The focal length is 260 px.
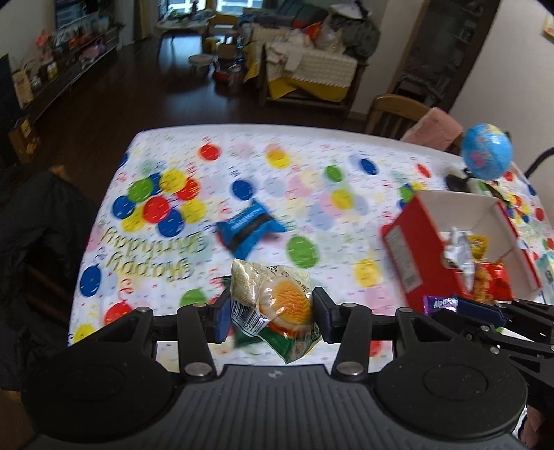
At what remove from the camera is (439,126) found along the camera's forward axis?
792 mm

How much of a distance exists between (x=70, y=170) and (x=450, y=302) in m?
1.911

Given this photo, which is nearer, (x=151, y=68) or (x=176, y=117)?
(x=176, y=117)

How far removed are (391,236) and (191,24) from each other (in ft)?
10.827

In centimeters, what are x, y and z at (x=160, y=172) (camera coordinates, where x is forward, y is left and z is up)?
(40.1, 19.1, 9.8)

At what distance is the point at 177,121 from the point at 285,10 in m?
2.736

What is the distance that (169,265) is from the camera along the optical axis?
1.023 ft

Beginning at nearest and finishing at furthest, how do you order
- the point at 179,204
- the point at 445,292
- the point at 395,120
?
the point at 445,292
the point at 179,204
the point at 395,120

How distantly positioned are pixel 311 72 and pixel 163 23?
89.93 inches

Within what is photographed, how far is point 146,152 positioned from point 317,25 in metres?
2.191

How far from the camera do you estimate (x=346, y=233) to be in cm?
39.1

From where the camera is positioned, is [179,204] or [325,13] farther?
[325,13]

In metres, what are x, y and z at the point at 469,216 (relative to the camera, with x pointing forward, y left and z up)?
(0.411, -0.391, 0.029)

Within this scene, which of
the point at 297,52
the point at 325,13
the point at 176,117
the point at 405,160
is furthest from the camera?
the point at 325,13

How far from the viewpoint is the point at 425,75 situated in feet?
8.758

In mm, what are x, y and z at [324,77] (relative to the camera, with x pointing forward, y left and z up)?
(1689, -380, 1164)

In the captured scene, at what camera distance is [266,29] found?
1.847 m

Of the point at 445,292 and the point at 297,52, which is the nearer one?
the point at 445,292

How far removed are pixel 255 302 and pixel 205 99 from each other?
2225mm

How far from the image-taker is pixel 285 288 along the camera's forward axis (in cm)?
13.2

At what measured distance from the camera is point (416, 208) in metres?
0.316

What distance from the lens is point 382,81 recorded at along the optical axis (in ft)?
6.049

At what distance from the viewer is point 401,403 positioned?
43 mm
